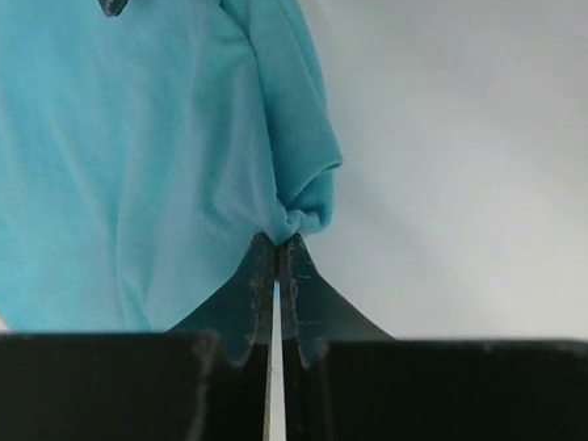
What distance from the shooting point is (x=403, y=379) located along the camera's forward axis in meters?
0.033

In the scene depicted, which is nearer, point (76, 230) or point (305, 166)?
point (305, 166)

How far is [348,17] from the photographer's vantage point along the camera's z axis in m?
0.200

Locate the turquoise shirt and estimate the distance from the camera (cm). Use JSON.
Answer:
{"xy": [122, 129], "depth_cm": 19.6}

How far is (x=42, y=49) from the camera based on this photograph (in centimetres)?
20.2

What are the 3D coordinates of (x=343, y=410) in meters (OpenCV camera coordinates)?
(0.003, 0.012, 0.033)

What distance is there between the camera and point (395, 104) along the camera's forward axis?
0.664ft

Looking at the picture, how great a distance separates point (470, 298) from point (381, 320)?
0.038 metres

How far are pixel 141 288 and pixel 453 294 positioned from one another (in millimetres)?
125

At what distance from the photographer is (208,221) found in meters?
0.169

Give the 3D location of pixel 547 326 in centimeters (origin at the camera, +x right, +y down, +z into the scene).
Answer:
(10.1, 4.2, 20.8)

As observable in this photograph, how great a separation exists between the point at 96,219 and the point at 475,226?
0.156 m

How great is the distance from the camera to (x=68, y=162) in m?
0.213

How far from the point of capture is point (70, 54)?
0.199 meters

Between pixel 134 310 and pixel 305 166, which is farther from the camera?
pixel 134 310

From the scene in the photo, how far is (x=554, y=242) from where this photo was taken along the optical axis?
19.9cm

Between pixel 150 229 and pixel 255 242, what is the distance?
70 mm
